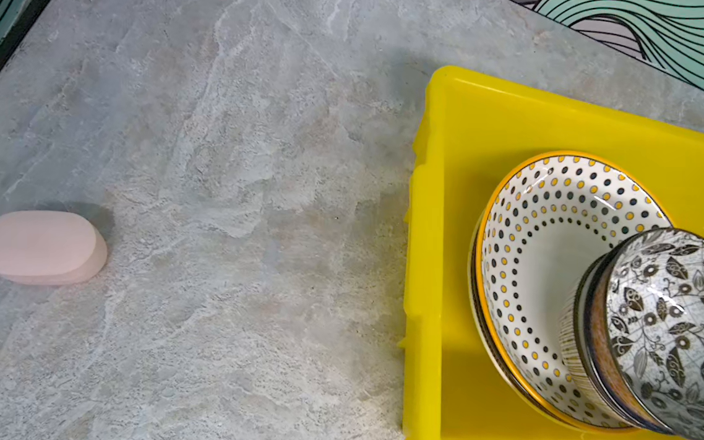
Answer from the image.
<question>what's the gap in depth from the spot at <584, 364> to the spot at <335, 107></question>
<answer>16.4 cm</answer>
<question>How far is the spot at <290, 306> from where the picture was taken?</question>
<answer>31.4 cm</answer>
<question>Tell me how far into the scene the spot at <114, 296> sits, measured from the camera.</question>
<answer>30.3 cm</answer>
